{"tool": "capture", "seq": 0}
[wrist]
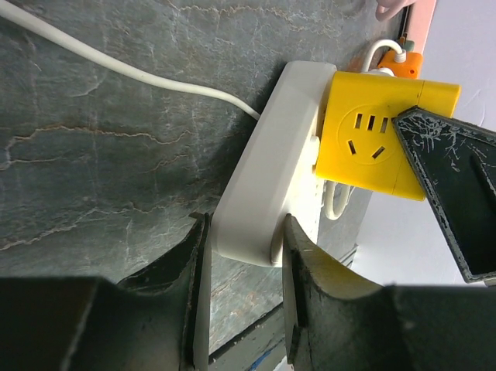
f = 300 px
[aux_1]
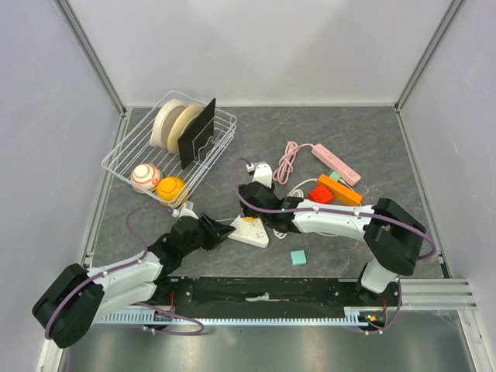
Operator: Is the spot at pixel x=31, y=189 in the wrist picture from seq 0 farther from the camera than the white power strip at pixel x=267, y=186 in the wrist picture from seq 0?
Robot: No.
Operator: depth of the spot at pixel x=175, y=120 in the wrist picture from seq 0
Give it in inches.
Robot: 5.3 inches.
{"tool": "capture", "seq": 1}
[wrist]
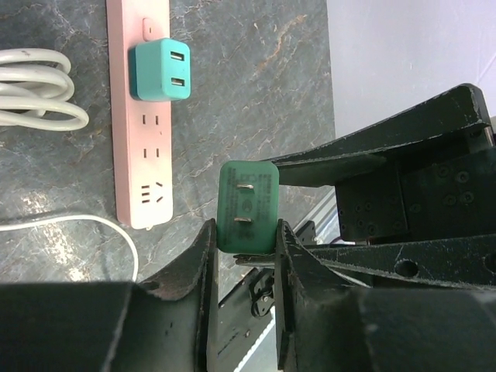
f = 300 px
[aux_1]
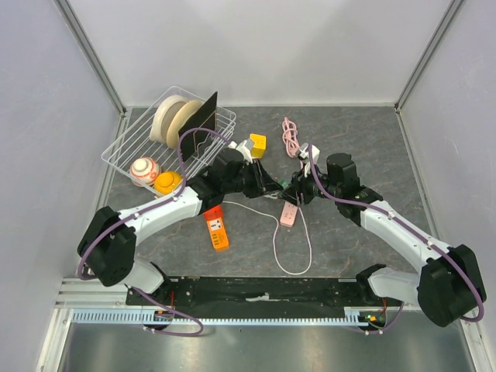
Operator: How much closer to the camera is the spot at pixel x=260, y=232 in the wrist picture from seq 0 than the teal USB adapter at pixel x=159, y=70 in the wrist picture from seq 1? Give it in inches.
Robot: 3.1 inches.
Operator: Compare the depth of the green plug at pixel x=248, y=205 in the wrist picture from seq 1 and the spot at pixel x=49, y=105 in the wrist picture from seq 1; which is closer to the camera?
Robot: The green plug at pixel x=248, y=205 in the wrist picture from seq 1.
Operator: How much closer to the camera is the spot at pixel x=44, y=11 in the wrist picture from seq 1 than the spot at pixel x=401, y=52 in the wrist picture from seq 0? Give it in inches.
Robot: 6.2 inches.
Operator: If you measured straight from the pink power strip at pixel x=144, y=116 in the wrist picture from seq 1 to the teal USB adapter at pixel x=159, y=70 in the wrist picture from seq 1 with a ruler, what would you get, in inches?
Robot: 2.1 inches.
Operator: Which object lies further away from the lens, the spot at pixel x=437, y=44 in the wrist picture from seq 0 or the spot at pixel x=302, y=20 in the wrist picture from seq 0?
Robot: The spot at pixel x=437, y=44 in the wrist picture from seq 0.
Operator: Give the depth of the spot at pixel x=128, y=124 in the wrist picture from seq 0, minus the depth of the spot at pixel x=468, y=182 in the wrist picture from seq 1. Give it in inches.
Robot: -1.1 inches.
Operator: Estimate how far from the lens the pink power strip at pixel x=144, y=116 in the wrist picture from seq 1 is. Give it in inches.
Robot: 9.9 inches.
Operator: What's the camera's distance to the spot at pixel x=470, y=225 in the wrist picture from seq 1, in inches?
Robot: 5.5 inches.
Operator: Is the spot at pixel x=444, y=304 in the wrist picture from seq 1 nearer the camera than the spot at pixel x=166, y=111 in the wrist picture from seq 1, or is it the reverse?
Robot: The spot at pixel x=444, y=304 in the wrist picture from seq 1.
